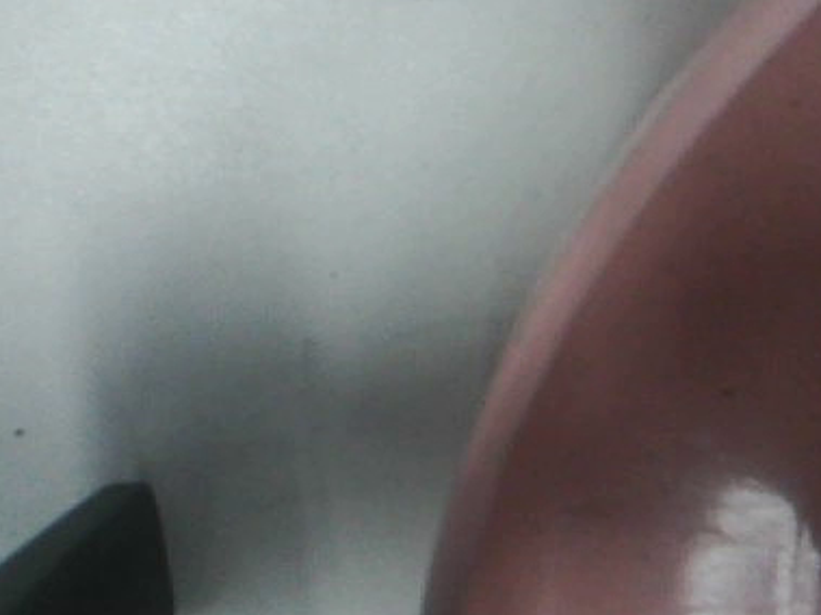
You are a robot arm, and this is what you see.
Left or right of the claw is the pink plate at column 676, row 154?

Pretty sure it's right.

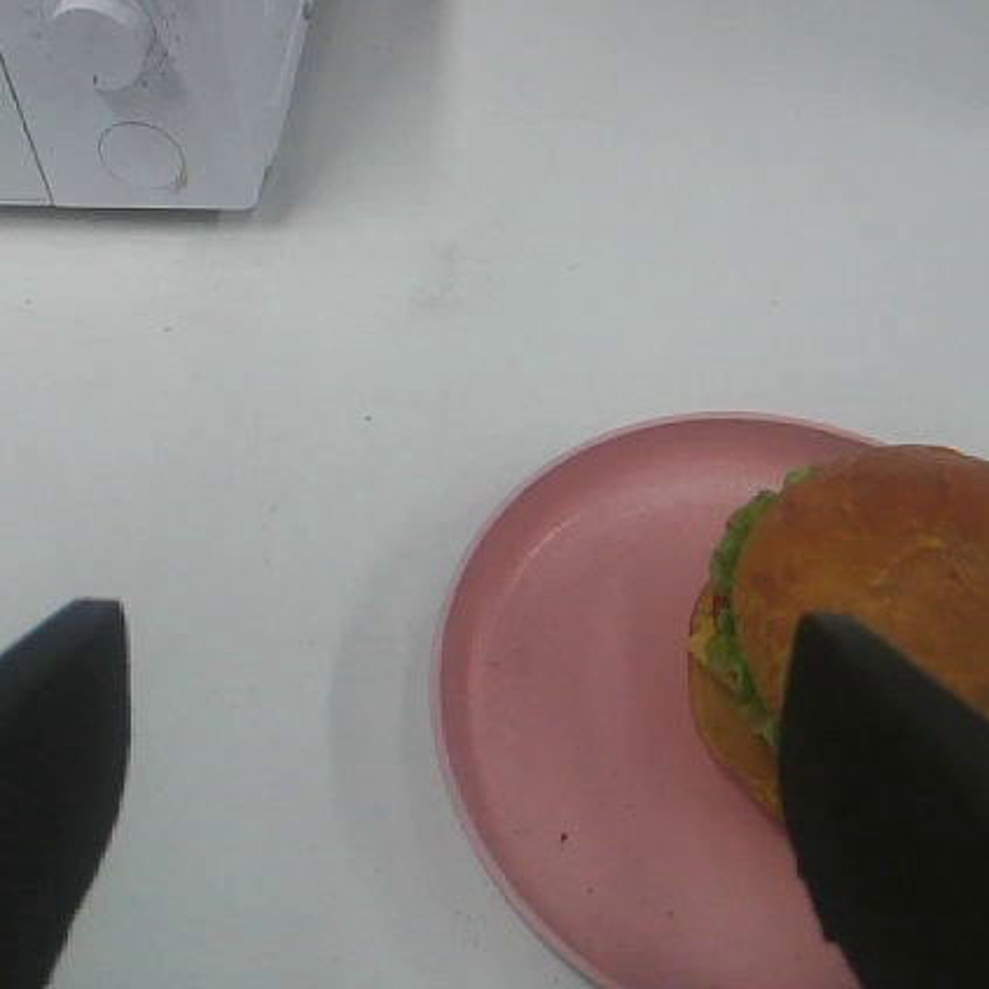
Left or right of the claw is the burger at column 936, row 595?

Pretty sure it's right.

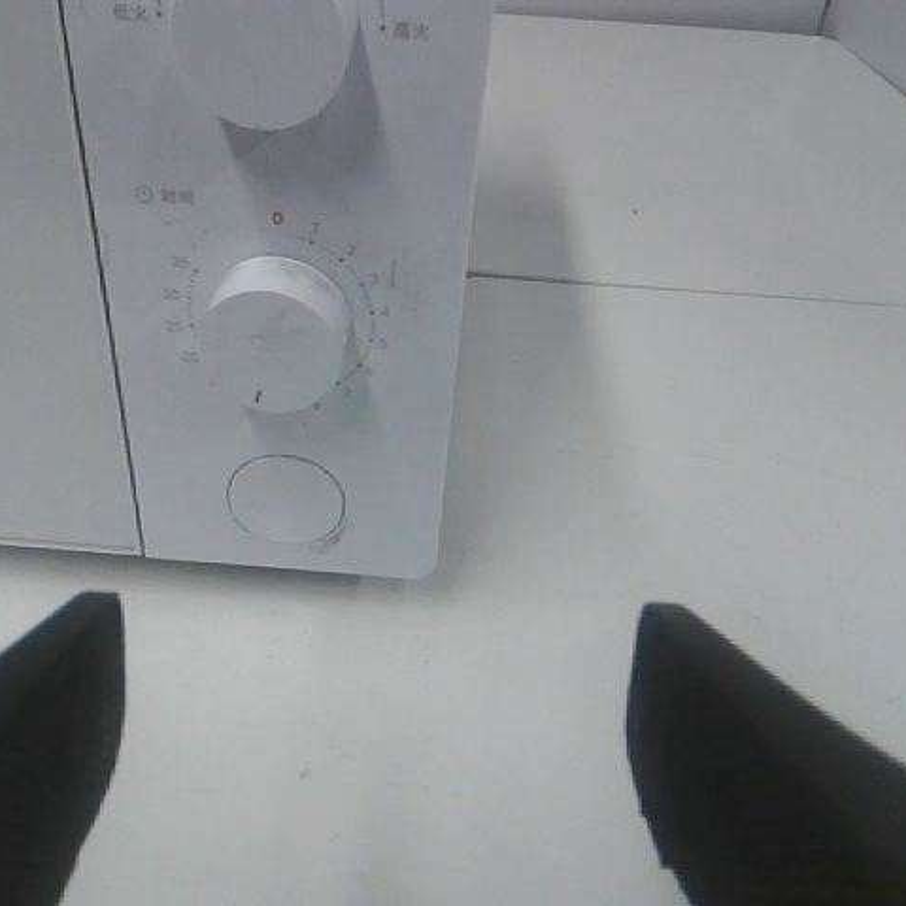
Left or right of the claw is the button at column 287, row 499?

Pretty sure it's left.

